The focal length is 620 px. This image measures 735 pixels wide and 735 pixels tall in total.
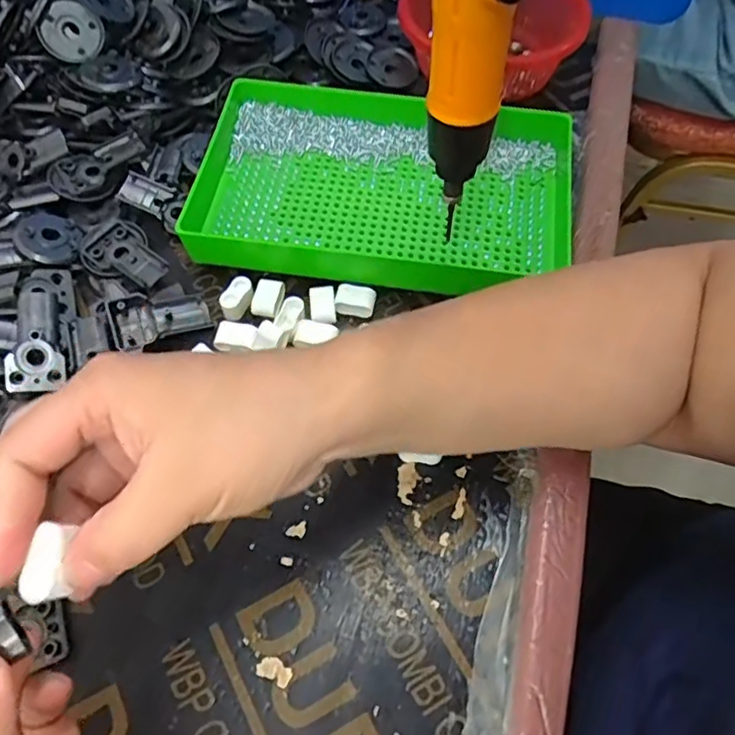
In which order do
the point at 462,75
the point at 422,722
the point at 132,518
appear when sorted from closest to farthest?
the point at 132,518 < the point at 462,75 < the point at 422,722

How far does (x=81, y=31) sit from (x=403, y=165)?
0.819 feet

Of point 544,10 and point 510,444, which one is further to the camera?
point 544,10

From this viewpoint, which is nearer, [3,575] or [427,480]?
[3,575]

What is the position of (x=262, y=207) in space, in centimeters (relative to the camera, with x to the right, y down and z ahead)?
(-7.3, -11.2, 43.5)

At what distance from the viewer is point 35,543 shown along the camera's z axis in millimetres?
218

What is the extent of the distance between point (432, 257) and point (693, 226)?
0.763 m

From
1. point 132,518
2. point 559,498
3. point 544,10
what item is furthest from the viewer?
point 544,10

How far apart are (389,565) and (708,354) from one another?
7.51 inches

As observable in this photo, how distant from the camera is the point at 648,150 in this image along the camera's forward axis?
932 mm

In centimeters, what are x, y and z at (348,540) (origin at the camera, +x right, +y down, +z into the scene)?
(-1.0, 9.4, 33.6)

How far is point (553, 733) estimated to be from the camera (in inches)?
11.42

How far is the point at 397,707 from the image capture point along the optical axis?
0.974 ft

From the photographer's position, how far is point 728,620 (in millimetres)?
310

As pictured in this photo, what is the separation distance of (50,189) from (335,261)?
8.19 inches

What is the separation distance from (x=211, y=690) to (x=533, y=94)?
0.472 meters

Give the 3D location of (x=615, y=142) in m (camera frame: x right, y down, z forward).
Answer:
(0.181, -0.164, 0.454)

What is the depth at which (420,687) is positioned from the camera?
0.987 ft

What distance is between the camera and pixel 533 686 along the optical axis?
0.294 meters

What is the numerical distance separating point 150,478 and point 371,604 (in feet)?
0.516

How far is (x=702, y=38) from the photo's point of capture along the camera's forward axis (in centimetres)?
77.2

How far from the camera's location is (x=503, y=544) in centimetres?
33.5

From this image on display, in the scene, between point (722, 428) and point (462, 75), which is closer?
point (462, 75)
